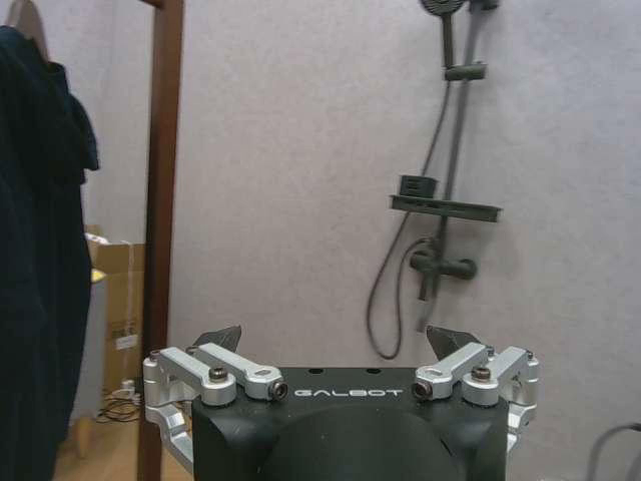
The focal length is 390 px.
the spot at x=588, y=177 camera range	3 feet.
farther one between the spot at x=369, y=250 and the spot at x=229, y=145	The spot at x=229, y=145.
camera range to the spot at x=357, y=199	4 feet.
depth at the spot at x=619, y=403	3 feet.
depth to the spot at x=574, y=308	3 feet.
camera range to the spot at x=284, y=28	5 feet.
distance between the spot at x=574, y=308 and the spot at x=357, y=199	2 feet.
